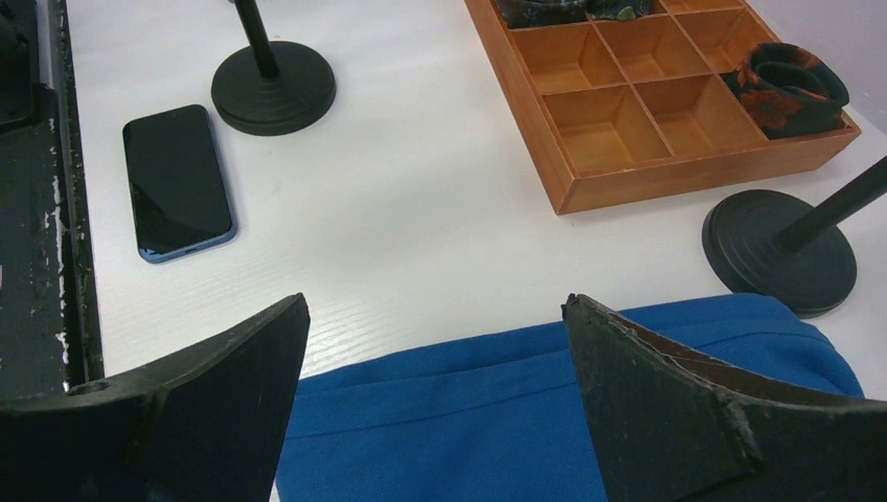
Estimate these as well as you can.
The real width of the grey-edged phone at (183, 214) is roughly 7.0 cm.
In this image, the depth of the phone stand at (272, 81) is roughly 40.7 cm.
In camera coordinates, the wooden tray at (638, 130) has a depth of 38.6 cm.
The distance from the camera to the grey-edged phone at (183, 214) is 35.0 cm.
